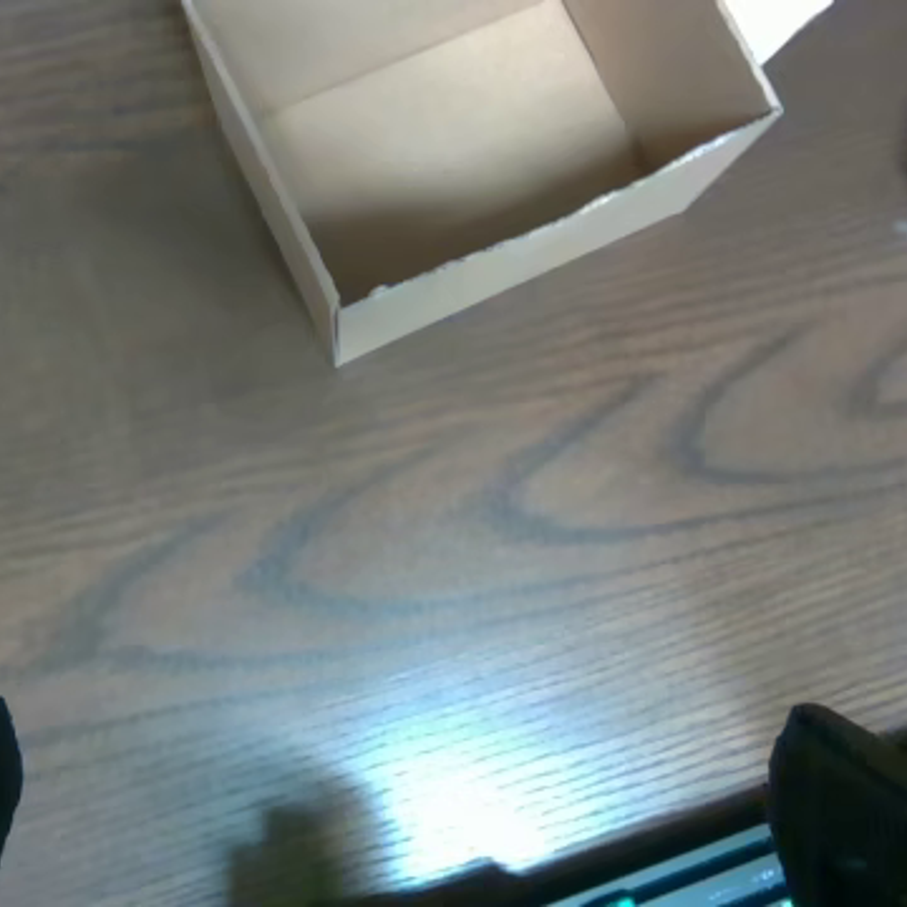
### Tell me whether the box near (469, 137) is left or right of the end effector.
right

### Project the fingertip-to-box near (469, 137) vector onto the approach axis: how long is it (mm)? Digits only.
366

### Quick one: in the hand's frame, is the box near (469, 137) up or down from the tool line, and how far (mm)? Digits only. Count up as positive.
35

